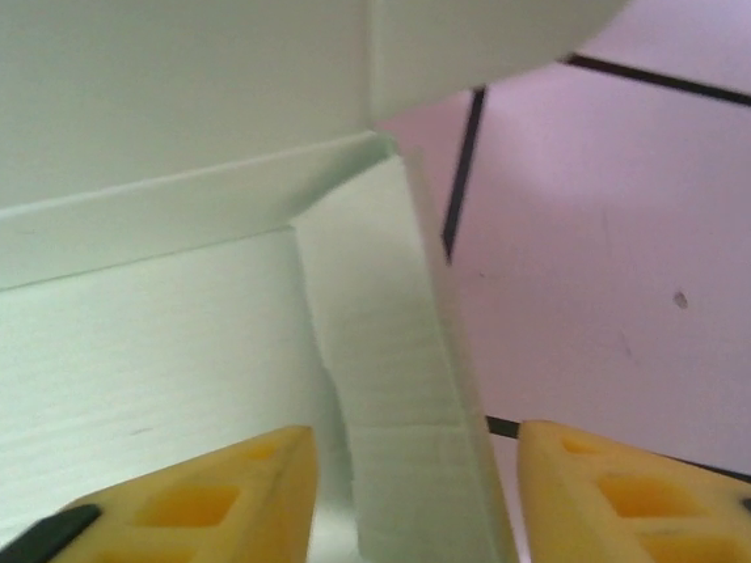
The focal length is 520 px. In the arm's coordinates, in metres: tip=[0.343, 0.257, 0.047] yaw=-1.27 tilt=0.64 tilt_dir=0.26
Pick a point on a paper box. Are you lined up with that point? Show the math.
Paper box: pixel (214, 262)
Where the gripper would land if it went straight down: (411, 424)
Gap right in the picture ≈ -0.050 m
Gap up in the picture ≈ 0.042 m
Picture right, in the arm's axes = (cos(yaw), sin(yaw)) = (cos(-1.27), sin(-1.27)) = (0.296, -0.955)
Picture up, in the arm's axes = (-sin(yaw), cos(yaw)) = (0.955, 0.296)
Move = gap right × picture right + gap up × picture up = -0.050 × (0.296, -0.955) + 0.042 × (0.955, 0.296) = (0.025, 0.060) m
New position = tip + move = (0.343, 0.257) + (0.025, 0.060) = (0.368, 0.317) m
Distance to move = √(0.025² + 0.060²) = 0.065 m
Lined up (within 0.02 m)? 0.065 ≥ 0.02, so no
